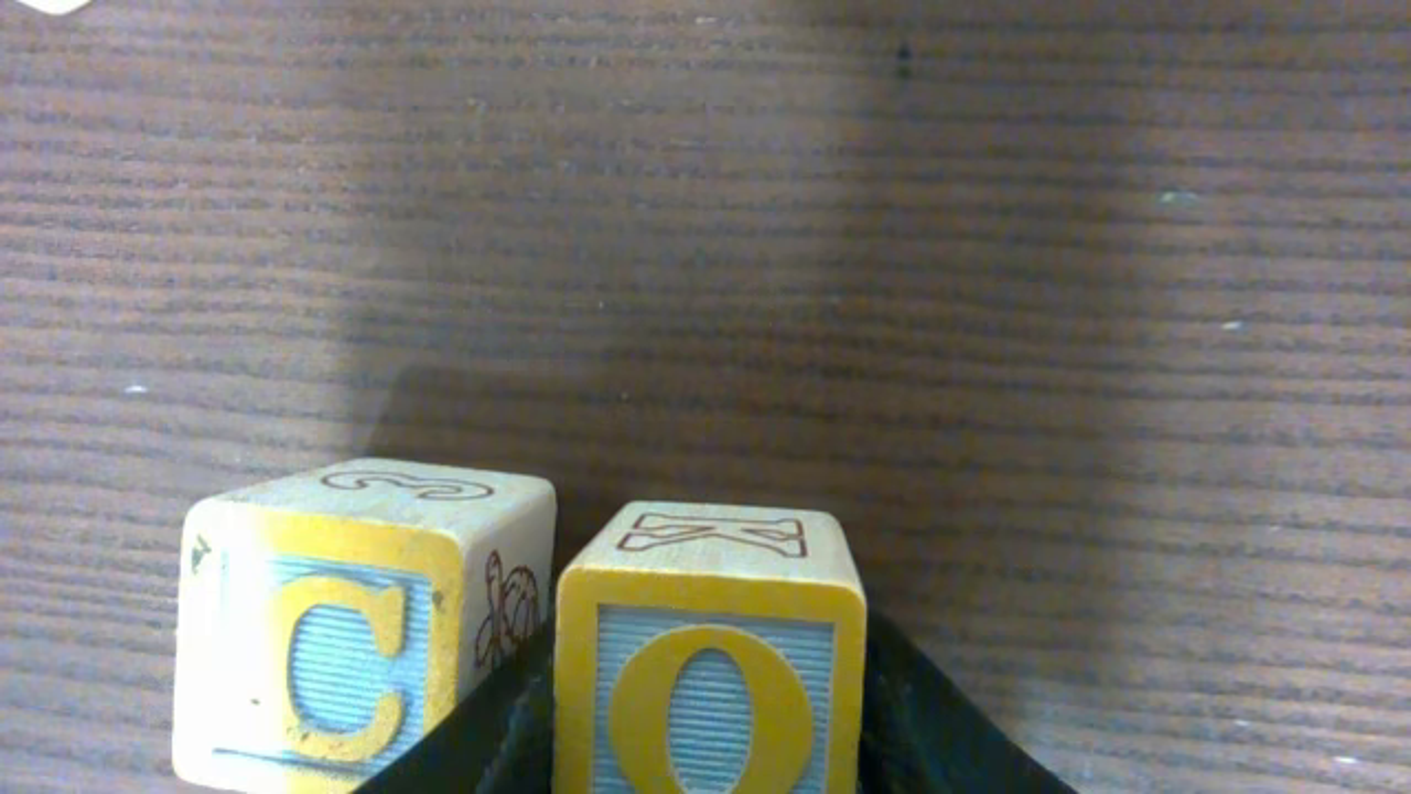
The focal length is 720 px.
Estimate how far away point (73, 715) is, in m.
0.108
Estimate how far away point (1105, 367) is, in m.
0.092
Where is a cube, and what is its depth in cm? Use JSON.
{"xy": [713, 603], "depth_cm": 7.0}
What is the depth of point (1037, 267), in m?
0.092
